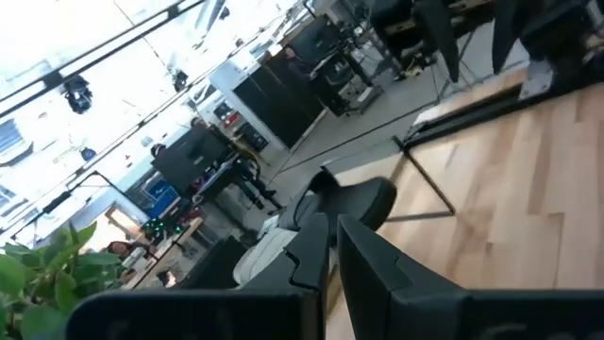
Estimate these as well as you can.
What's the range from the camera to the point at 26,273 in m? Leave out the unit.
0.236
What's the range from the camera to the point at 569,130 in m? Leave out the unit.
0.474
What's the range from the camera to the point at 275,93 in m? Leave out the unit.
5.146
